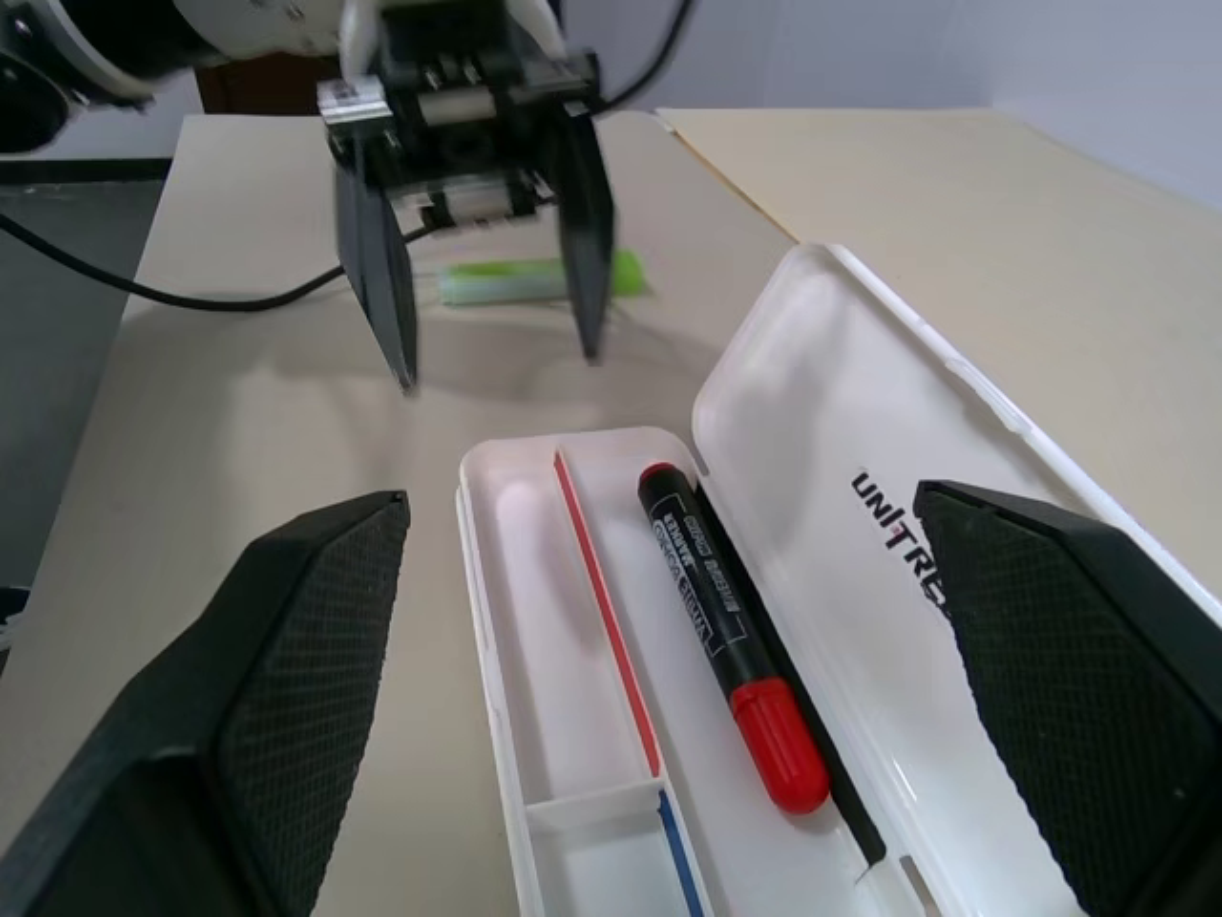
1. How wide must the gripper open to fit around the red marker located at (732, 633)?
0.6 inches
2. distance camera the red marker located at (732, 633)
8.7 inches
3. How long is the red marker located at (732, 633)?
4.9 inches
